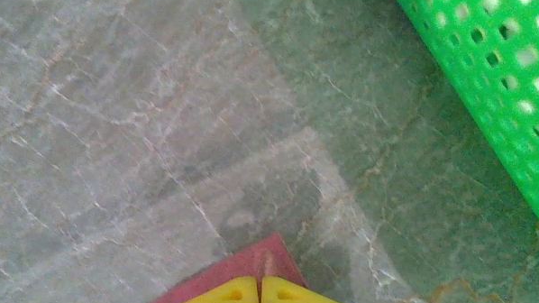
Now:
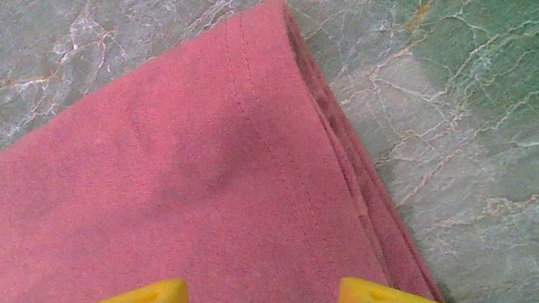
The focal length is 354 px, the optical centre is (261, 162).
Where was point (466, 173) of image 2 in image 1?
out of view
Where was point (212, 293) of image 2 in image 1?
out of view
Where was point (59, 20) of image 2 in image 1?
out of view
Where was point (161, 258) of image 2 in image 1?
out of view
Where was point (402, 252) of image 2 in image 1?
out of view
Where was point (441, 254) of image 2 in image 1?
out of view
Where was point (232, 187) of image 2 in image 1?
out of view
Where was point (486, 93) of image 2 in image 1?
out of view
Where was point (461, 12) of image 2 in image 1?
out of view
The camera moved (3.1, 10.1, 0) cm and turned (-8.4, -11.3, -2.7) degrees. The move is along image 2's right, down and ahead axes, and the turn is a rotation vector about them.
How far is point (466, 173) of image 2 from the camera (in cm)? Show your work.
Match in image 1: out of view, so can't triangulate
Depth by eye ≈ 11.9 cm
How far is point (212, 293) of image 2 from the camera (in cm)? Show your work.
Match in image 1: out of view, so can't triangulate
Depth by eye ≈ 14.2 cm
